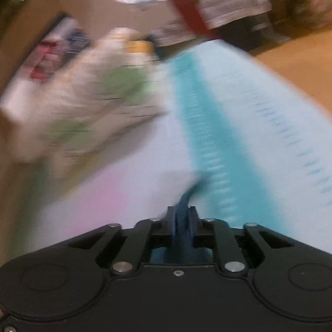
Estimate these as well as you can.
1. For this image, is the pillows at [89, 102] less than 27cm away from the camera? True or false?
False
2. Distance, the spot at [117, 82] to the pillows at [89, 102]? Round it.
~9cm
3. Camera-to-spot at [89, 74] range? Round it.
~39cm
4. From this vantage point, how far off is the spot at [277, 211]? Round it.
~21cm
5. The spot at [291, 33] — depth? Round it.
~90cm
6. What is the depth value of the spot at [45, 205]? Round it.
~68cm
